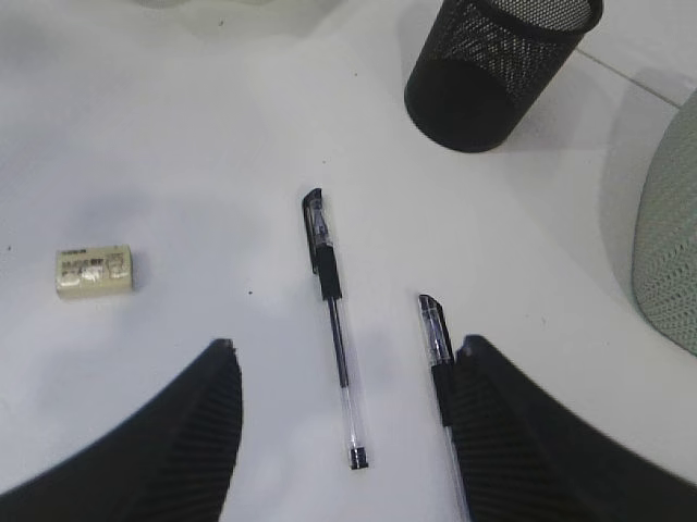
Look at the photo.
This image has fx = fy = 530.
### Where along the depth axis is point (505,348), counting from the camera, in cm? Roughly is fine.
30

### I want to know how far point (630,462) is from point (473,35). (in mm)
261

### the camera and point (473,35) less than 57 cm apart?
Yep.

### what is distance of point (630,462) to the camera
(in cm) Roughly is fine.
7

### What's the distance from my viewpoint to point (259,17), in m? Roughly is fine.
0.38

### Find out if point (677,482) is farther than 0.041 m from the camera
Yep.

